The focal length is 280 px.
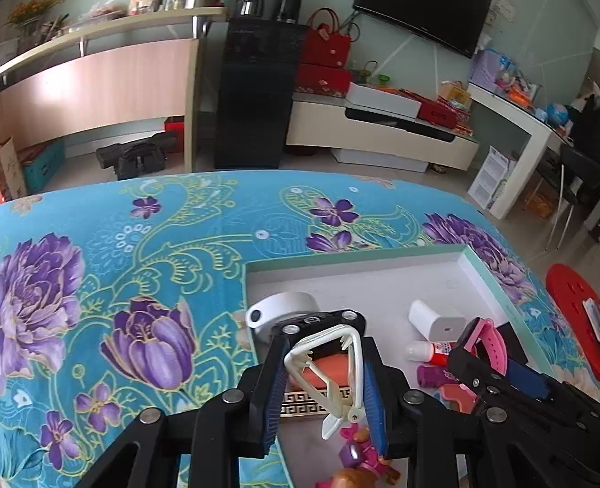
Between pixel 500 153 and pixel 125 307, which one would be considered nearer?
pixel 125 307

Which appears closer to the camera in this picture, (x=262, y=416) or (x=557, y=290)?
(x=262, y=416)

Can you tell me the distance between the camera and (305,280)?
27.2cm

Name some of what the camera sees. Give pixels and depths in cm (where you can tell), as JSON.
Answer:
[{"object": "cream plastic clip", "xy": [315, 364]}, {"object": "black cabinet", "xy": [261, 100], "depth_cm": 107.2}, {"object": "white charger", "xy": [435, 321], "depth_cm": 20.8}, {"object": "low TV stand", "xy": [383, 136], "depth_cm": 135.9}, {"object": "glue stick", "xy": [424, 352], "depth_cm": 21.0}]

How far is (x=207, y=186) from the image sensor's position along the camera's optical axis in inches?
14.06

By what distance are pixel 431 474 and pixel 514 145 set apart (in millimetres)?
2897

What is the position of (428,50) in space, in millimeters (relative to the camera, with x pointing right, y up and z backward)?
(787, 1283, -1342)

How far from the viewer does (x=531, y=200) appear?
1.788 m

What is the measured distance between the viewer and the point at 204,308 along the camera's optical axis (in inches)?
9.21

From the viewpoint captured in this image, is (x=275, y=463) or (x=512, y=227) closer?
(x=275, y=463)

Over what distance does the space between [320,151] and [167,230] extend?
137.5 centimetres

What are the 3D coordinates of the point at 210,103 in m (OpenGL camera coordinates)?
(-0.461, 0.723, -1.248)

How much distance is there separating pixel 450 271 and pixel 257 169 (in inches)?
44.06

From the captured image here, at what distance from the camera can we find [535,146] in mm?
1124

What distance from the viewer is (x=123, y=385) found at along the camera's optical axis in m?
0.165

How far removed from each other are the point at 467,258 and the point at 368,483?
0.303m

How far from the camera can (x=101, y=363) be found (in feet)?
0.565

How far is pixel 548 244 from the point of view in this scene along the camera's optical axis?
1.372m
